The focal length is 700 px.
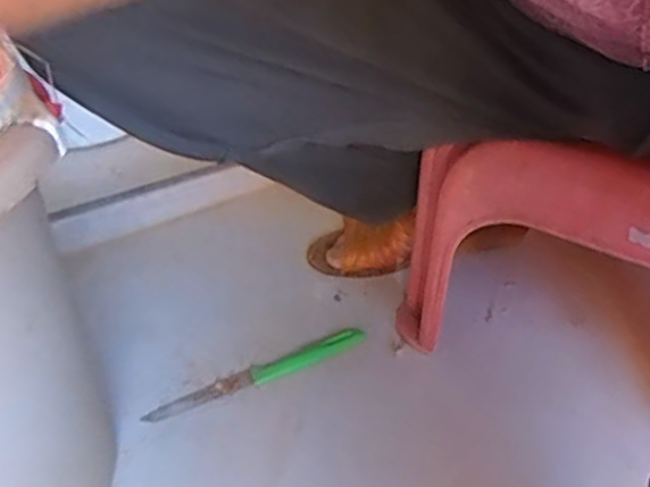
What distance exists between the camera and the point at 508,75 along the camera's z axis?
0.38 m

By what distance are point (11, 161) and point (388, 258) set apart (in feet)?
1.28

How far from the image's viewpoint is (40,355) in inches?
16.43

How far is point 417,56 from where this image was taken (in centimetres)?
39.2

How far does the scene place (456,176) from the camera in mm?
486

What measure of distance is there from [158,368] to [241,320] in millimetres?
84

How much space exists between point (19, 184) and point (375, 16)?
0.20 meters

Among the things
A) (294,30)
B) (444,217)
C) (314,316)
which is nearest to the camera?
(294,30)

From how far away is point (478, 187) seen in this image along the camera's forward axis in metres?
0.47

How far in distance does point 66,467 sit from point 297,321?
22.9 centimetres

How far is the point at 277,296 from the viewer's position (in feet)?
2.23

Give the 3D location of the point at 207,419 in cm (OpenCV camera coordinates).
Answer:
(-8.5, 13.7, 56.2)

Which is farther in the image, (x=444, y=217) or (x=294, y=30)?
(x=444, y=217)

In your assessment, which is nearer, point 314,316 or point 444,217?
point 444,217

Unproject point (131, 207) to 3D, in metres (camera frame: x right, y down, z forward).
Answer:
(-0.184, -0.034, 0.759)

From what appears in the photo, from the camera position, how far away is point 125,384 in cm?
59.8

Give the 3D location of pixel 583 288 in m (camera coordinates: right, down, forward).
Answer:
(0.247, 0.043, 0.631)

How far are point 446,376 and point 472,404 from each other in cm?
3.5

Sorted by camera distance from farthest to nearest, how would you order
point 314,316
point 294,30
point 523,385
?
1. point 314,316
2. point 523,385
3. point 294,30

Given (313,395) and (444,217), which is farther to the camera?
(313,395)

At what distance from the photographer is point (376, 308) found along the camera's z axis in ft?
2.12

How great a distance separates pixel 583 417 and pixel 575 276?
0.509 feet

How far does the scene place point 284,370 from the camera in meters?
0.59
